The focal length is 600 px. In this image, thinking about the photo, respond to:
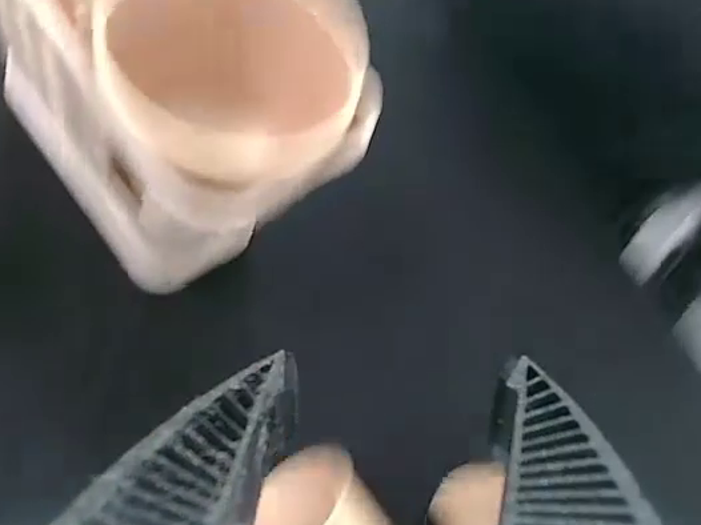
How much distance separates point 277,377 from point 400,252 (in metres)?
0.255

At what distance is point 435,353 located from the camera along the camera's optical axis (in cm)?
37.6

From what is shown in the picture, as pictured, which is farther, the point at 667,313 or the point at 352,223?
the point at 667,313

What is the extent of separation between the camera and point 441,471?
0.370m

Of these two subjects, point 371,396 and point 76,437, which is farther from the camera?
point 371,396

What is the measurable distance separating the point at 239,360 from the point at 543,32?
296 mm

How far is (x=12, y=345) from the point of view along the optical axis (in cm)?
28.1

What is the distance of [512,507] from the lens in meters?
0.088

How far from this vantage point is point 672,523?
43.4 cm

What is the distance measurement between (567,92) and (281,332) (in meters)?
0.266

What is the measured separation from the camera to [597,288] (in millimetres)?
430

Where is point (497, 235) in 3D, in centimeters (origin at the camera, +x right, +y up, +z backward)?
(9.7, 1.8, -40.1)

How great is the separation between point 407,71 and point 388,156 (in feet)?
0.195

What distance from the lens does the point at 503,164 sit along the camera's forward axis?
0.410 metres

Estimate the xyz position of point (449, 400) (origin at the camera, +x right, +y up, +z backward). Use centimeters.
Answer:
(6.2, -8.6, -37.7)

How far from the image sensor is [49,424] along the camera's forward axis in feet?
0.934

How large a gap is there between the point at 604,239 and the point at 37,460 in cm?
37.9

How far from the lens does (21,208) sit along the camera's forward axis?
0.290 m

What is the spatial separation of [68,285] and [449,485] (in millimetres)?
239

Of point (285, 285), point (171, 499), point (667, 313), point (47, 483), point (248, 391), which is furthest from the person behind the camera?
point (667, 313)

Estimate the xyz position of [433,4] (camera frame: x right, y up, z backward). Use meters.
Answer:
(0.055, 0.170, -0.406)

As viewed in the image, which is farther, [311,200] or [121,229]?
[311,200]

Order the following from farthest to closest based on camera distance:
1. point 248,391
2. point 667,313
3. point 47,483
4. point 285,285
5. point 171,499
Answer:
1. point 667,313
2. point 285,285
3. point 47,483
4. point 248,391
5. point 171,499
